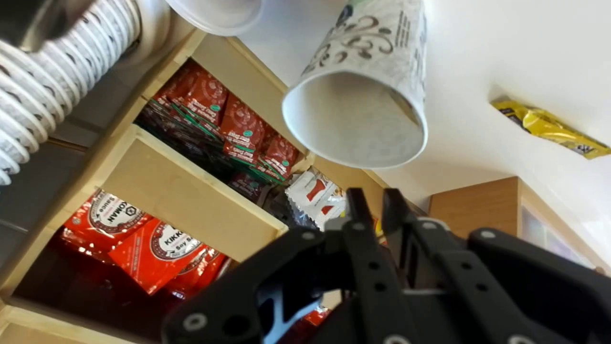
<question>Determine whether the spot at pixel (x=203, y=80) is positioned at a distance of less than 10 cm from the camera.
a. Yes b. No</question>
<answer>b. No</answer>
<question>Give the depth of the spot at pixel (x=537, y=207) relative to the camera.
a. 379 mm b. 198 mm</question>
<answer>a. 379 mm</answer>
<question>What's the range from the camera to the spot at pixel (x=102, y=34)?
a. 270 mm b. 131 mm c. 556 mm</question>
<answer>a. 270 mm</answer>
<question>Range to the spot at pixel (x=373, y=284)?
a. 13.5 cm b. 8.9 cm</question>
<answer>b. 8.9 cm</answer>
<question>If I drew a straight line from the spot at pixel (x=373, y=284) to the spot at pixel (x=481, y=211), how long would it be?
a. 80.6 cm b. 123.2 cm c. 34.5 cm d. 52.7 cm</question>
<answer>c. 34.5 cm</answer>
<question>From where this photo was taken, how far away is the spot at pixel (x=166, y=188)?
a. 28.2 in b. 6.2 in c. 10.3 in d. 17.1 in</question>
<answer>c. 10.3 in</answer>
